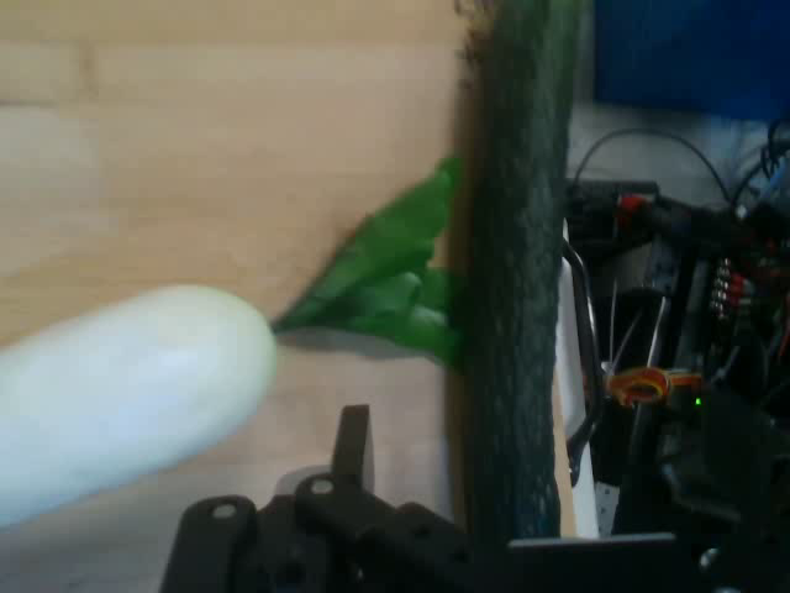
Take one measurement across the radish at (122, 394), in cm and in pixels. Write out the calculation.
Physical size ≈ 5.3 cm
Edges: (92, 312), (151, 472)
Size in pixels = √((151 − 92)² + (472 − 312)²) = 171 px
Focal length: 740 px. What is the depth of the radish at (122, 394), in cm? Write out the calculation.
Depth = focal length × physical size / size in pixels = 740 × 5.3 / 171 = 22.9 cm
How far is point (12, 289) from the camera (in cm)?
26.8
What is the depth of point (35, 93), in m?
0.28
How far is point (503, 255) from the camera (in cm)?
26.6
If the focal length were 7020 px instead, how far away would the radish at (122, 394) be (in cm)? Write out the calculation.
Depth = focal length × physical size / size in pixels = 7020 × 5.3 / 171 = 217.6 cm
